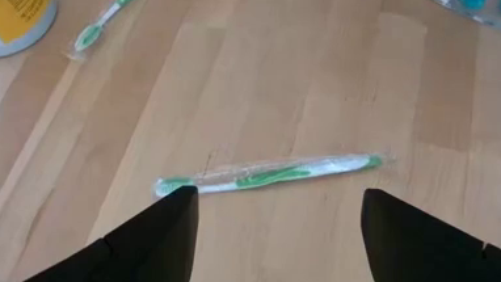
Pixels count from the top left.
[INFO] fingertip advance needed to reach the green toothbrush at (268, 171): 8.8 inches
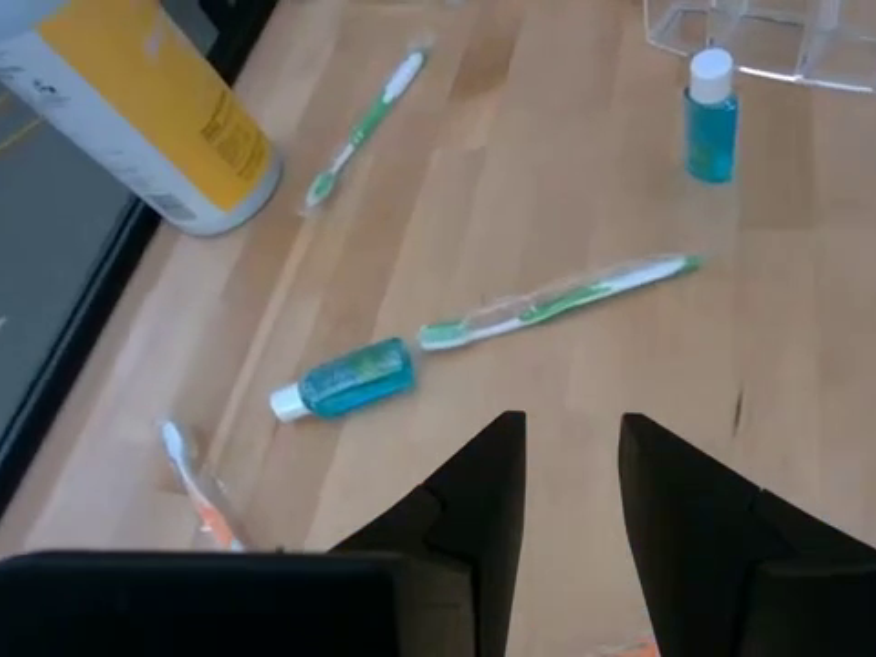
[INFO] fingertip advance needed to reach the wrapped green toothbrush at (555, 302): 10.5 inches
